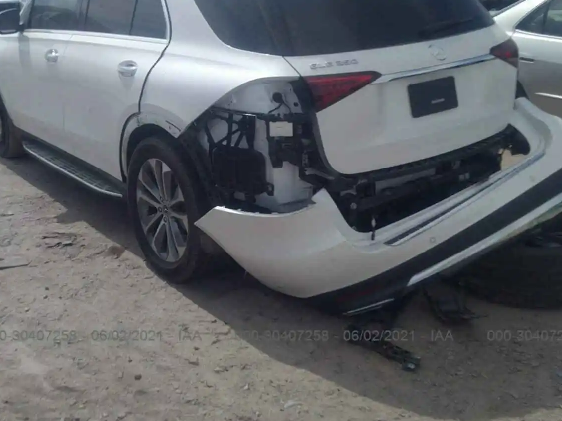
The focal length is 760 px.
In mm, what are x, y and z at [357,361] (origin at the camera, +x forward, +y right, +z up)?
(3667, 351, -699)

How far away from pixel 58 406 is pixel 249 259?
43.4 inches

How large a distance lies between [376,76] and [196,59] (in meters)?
0.95

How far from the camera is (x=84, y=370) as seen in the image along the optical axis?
3592 millimetres

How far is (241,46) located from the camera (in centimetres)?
366

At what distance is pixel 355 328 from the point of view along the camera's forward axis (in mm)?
3841

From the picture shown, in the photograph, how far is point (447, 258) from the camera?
3.61 metres

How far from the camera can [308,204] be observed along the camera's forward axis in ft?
11.7

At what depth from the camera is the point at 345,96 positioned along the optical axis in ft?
11.3

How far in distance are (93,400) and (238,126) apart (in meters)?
1.39

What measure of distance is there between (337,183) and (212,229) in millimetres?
698

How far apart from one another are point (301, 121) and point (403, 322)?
4.05ft

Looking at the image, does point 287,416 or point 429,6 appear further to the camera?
point 429,6

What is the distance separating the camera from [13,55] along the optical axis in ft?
19.0

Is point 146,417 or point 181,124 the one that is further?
point 181,124

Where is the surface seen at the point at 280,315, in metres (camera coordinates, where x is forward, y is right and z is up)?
(4.08, -0.01, -0.55)

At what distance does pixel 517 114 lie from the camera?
4.37 metres

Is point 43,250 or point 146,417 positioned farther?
point 43,250

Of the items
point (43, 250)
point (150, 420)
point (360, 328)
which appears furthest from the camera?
point (43, 250)

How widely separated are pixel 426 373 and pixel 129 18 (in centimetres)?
262

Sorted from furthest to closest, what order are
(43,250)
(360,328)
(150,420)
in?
1. (43,250)
2. (360,328)
3. (150,420)

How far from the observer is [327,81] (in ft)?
11.3

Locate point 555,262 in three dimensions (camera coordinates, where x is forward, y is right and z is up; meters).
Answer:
(4.01, 1.38, -0.26)
